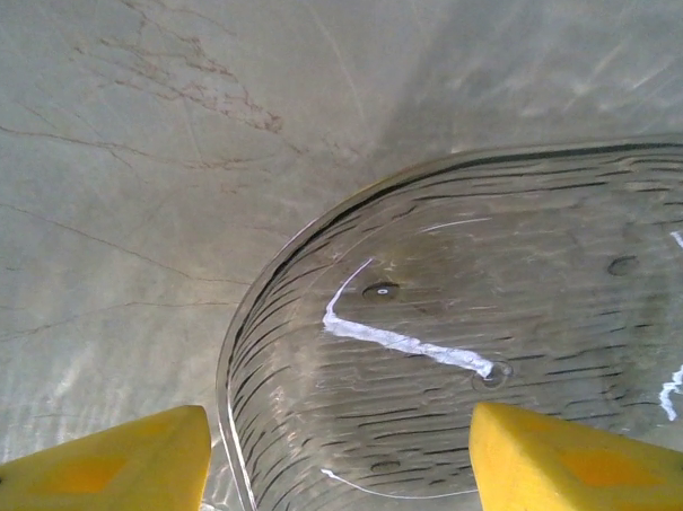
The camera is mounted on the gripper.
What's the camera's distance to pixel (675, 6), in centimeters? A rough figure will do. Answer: 9 cm.
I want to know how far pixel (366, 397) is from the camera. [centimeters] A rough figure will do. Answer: 13 cm.
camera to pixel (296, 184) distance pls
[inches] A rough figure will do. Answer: 4 in.
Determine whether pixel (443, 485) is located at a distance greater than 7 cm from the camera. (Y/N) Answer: Y.
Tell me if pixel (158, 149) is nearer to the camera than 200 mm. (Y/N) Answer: Y.
